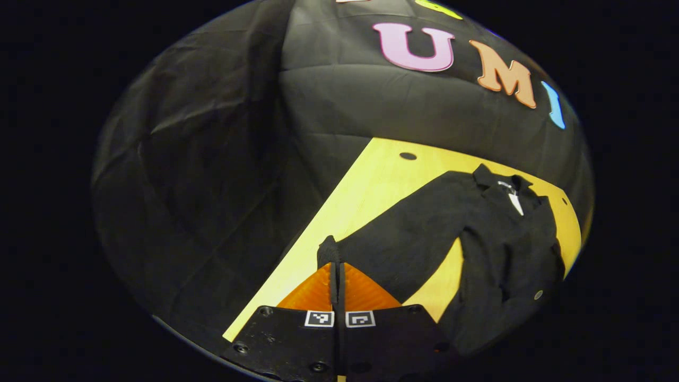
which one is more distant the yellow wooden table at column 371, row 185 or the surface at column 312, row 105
I'd go with the surface at column 312, row 105.
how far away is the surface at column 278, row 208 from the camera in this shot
Somewhere near 0.670 m.
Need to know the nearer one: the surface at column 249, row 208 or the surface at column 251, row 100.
The surface at column 251, row 100 is closer.
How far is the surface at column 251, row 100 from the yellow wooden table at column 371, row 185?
Around 0.454 m, point to point.
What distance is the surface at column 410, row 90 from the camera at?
Roughly 0.447 m.
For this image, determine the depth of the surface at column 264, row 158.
The depth is 0.541 m.
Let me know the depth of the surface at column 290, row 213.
Roughly 0.770 m from the viewpoint.
